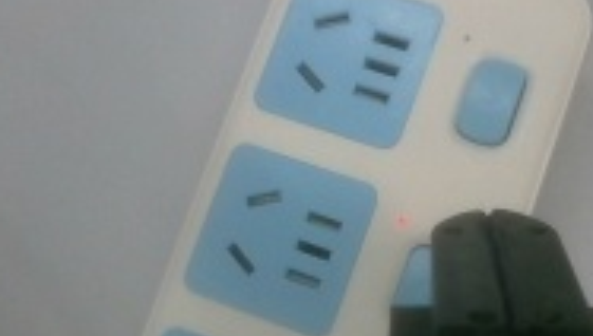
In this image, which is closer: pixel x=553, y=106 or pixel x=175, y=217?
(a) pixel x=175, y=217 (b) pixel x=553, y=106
(b) pixel x=553, y=106
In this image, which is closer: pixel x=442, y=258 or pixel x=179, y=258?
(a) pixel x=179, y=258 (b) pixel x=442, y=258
(b) pixel x=442, y=258
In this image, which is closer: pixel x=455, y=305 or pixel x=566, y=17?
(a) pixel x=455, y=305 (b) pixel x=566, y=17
(a) pixel x=455, y=305
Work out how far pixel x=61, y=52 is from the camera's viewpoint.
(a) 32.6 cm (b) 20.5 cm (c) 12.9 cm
(b) 20.5 cm
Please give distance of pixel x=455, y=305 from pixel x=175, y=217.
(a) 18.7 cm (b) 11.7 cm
(b) 11.7 cm
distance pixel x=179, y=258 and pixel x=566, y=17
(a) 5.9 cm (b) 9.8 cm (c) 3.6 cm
(b) 9.8 cm
